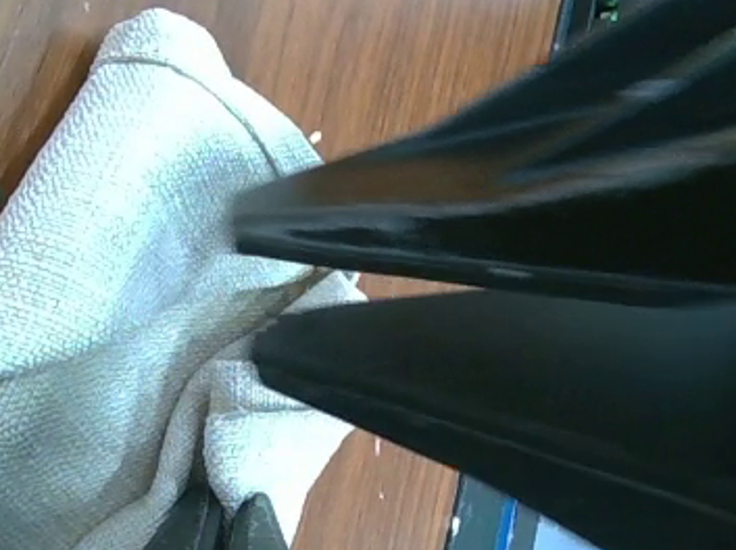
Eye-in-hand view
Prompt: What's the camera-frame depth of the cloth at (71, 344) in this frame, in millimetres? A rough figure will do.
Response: 112

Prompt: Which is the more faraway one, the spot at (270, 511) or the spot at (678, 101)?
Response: spot at (270, 511)

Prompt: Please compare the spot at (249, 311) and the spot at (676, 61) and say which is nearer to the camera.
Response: spot at (676, 61)

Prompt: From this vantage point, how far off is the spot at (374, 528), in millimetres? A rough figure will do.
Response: 242

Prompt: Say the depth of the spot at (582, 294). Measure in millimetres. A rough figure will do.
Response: 83

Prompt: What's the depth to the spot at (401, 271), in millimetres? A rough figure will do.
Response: 94

